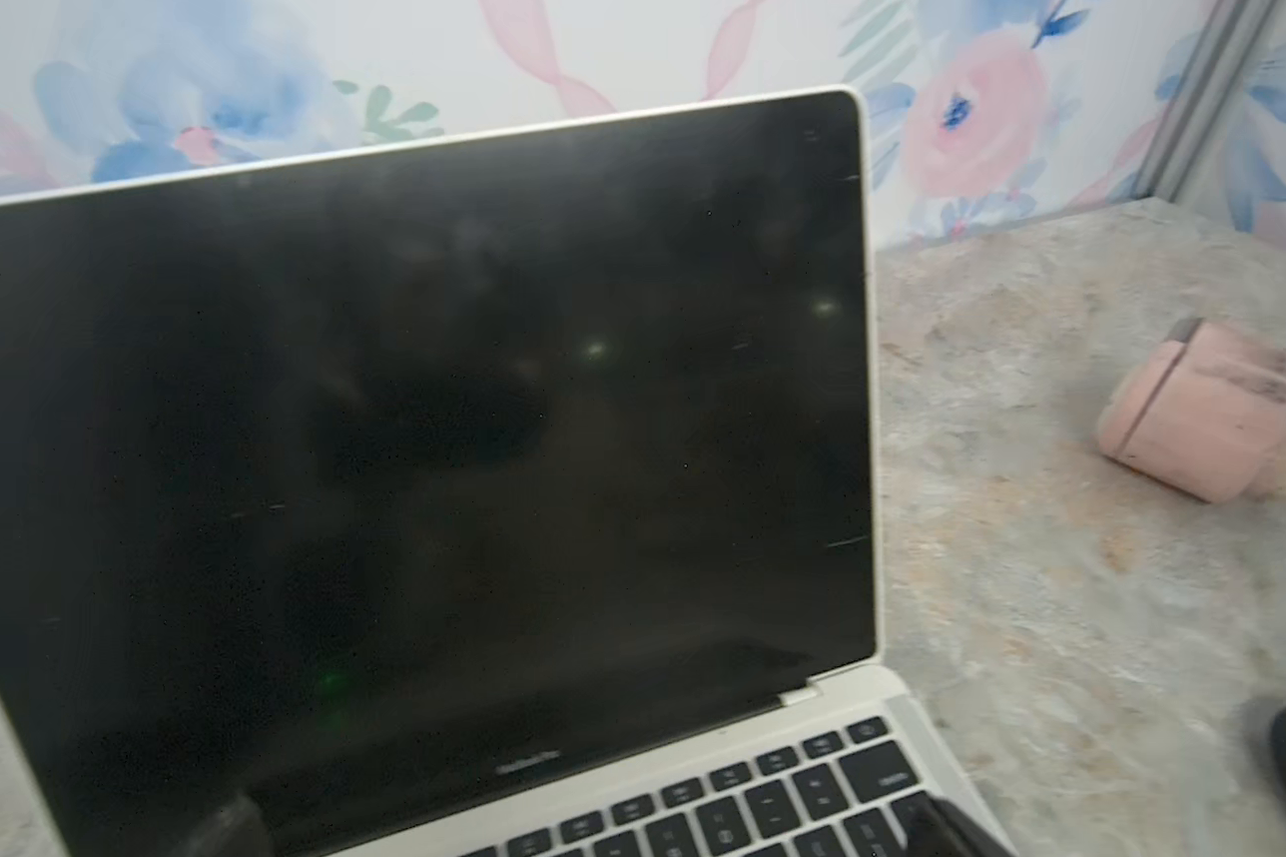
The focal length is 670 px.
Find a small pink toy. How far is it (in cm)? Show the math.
Position in the image: (1199, 425)
Endpoints: (1207, 501), (1265, 345)
Span in pixels = √((1265 - 1207)² + (501 - 345)²) = 166 px
Actual span ≈ 8.1 cm
Distance = focal length · actual span / span in pixels = 670 · 8.1 / 166 = 32.7 cm
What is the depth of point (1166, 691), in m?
0.276
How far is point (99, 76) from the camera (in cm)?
35.6
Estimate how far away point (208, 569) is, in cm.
20.4
